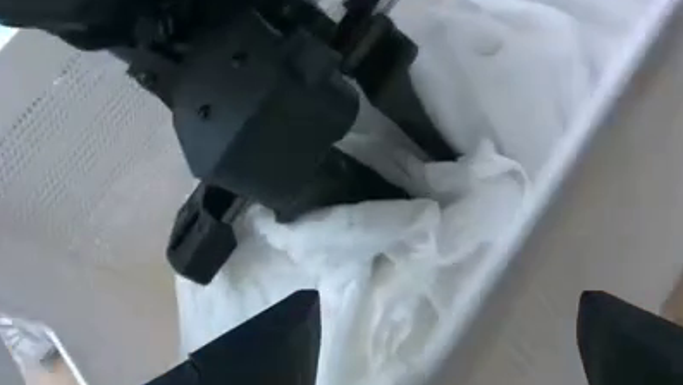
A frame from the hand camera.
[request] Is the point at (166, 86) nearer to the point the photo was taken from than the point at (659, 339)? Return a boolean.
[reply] False
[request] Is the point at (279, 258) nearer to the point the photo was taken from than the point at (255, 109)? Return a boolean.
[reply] False
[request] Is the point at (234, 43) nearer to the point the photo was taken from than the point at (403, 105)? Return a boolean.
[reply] True
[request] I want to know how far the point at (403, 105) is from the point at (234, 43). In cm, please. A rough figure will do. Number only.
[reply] 8
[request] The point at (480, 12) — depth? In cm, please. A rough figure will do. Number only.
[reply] 27
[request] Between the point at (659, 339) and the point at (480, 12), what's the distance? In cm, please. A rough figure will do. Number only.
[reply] 22
